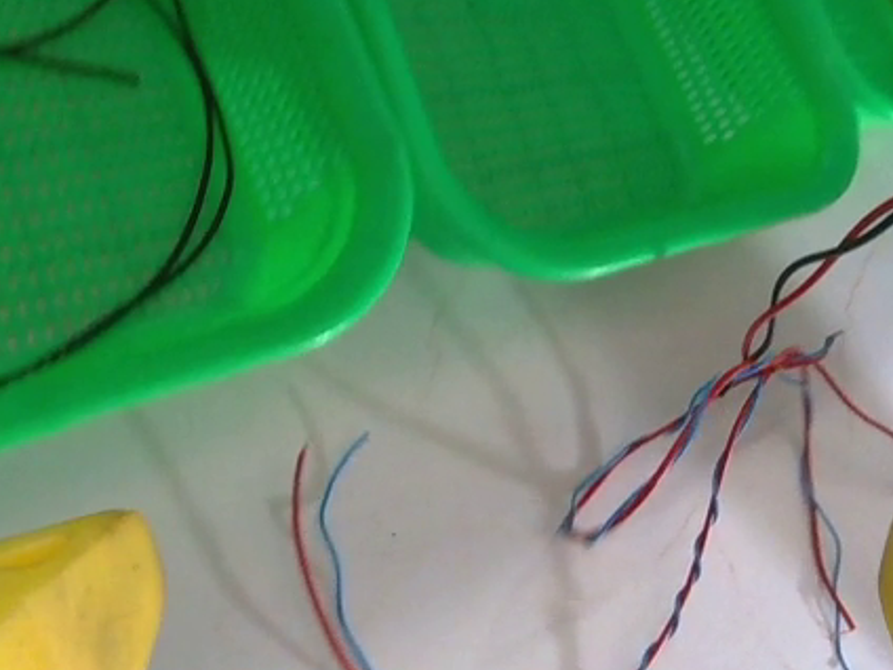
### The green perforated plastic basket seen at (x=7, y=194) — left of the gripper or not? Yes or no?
yes

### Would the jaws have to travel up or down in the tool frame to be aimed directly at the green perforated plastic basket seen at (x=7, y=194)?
down

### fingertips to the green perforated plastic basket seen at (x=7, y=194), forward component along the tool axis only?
roughly 23.3 centimetres

